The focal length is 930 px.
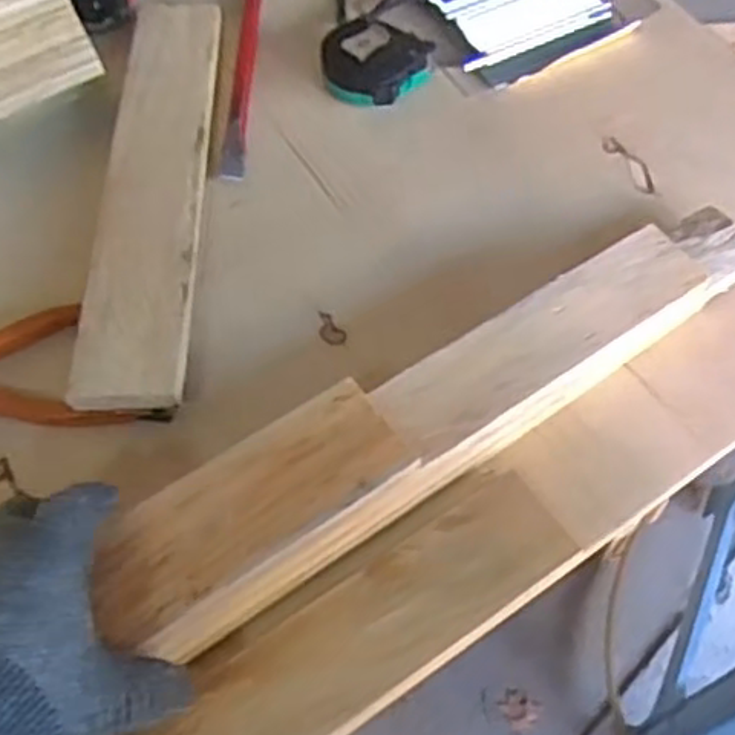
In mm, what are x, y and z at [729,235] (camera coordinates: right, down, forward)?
(231, -85, 588)

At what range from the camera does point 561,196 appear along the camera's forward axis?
0.64 meters

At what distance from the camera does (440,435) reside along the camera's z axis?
498mm

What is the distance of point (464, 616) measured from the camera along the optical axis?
0.48m

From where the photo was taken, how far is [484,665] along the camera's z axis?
1.08 meters

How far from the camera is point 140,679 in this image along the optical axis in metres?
0.40

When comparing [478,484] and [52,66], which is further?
[52,66]

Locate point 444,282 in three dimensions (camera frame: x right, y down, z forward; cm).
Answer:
(5.1, -5.6, 61.6)

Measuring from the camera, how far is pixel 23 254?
2.085ft

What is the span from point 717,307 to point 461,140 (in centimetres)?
21.3

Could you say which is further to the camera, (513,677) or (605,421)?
(513,677)

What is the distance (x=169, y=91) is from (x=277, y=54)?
0.09 m

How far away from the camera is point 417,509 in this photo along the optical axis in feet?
1.68

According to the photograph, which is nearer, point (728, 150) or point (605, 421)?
point (605, 421)

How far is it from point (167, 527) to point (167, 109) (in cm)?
32.2

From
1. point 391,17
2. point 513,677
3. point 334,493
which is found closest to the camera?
point 334,493

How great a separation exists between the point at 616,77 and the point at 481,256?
189 millimetres

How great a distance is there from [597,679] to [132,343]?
75.0cm

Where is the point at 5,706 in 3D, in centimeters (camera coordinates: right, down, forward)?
(-12.9, 12.2, 33.9)

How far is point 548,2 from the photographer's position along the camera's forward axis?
2.356ft

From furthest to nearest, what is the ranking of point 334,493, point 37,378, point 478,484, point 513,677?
point 513,677
point 37,378
point 478,484
point 334,493

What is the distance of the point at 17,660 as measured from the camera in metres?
0.35

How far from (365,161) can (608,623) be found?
66.4 cm
